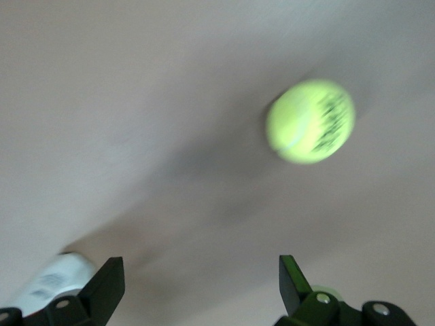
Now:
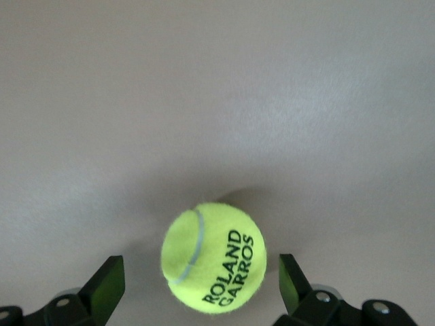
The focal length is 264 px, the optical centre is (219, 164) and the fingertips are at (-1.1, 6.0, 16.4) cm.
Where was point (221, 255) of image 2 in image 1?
[325, 113]
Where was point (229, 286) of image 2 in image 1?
[335, 132]
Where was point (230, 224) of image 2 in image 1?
[324, 90]
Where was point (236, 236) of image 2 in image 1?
[332, 96]
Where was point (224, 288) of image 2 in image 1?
[333, 132]
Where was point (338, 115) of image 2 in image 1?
out of view
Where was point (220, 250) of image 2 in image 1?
[323, 110]
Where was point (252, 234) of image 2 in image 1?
[342, 93]
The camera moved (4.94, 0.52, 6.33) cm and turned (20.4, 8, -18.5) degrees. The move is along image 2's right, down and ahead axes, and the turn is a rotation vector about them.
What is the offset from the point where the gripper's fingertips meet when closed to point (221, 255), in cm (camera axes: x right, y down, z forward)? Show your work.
Match in image 1: (325, 113)
Lens distortion: small
With the camera's turn undone = (325, 113) rotated by (-20.4, -8, 18.5) degrees = (281, 236)
Shift in x = 281 - 221 = 60 px
Pixels from centre = 281 - 219 = 62 px
Depth = (focal length · move right - pixels from centre · move ahead) / shift = (264 · 4.94 - 62 · 6.33) / 60 = (1304.16 - 392.46) / 60 = 911.7 / 60 = 15.2 cm
Right of the camera = (x - centre x) · depth / focal length = (221 - 219) · 15.2 / 264 = 0.1 cm
Down from the camera = (y - centre y) · depth / focal length = (255 - 164) · 15.2 / 264 = 5.2 cm
Offset = (right, down, depth) - fingertips = (0.1, 5.2, 15.2) - (-1.1, 6.0, 16.4) = (1.2, -0.8, -1.2) cm
Between the fingers? yes
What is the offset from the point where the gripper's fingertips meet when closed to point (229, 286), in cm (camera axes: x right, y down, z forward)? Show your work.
Match in image 1: (335, 132)
Lens distortion: small
With the camera's turn undone = (335, 132) rotated by (-20.4, -8, 18.5) degrees = (286, 258)
Shift in x = 286 - 229 = 57 px
Pixels from centre = 286 - 219 = 67 px
Depth = (focal length · move right - pixels from centre · move ahead) / shift = (264 · 4.94 - 67 · 6.33) / 57 = (1304.16 - 424.11) / 57 = 880.05 / 57 = 15.4 cm
Right of the camera = (x - centre x) · depth / focal length = (229 - 219) · 15.4 / 264 = 0.6 cm
Down from the camera = (y - centre y) · depth / focal length = (286 - 164) · 15.4 / 264 = 7.1 cm
Offset = (right, down, depth) - fingertips = (0.6, 7.1, 15.4) - (-1.1, 6.0, 16.4) = (1.7, 1.1, -1.0) cm
Between the fingers? maybe
